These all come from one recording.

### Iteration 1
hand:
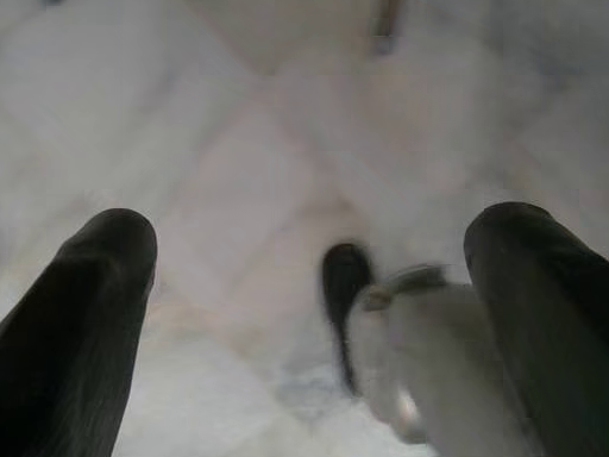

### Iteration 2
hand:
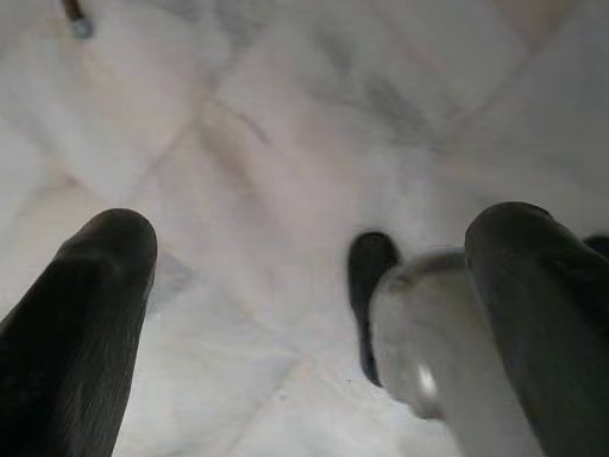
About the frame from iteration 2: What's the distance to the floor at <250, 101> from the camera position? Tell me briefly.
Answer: The estimated depth of the floor at <250, 101> from the camera is 602mm.
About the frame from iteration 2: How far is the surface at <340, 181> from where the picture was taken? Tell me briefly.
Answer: The depth of the surface at <340, 181> is 605mm.
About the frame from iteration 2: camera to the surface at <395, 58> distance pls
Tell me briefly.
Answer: Along the camera's viewing axis, the surface at <395, 58> is 595mm out.
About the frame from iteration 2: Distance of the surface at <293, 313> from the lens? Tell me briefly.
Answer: The surface at <293, 313> has a depth from the camera of 618mm.
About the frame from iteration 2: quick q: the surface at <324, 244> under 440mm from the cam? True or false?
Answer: false
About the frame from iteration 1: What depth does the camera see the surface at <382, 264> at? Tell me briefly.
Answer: The surface at <382, 264> appears at a camera distance of 599mm.
